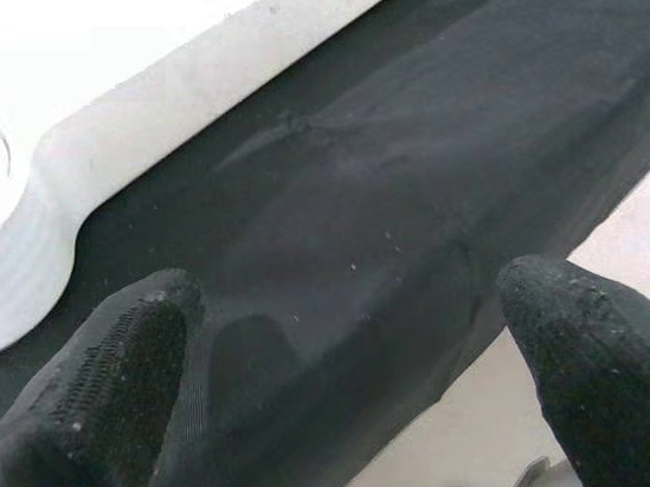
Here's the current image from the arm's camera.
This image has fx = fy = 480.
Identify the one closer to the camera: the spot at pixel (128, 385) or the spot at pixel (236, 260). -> the spot at pixel (128, 385)
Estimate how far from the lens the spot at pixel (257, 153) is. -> 0.196 meters
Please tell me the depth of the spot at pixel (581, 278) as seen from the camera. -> 0.082 meters
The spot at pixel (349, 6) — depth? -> 0.220 meters
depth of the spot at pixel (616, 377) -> 0.067 meters
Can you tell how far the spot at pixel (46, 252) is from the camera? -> 0.140 meters
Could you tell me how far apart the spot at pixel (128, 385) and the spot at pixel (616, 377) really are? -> 0.068 meters
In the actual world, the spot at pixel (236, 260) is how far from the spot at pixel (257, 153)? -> 0.050 meters
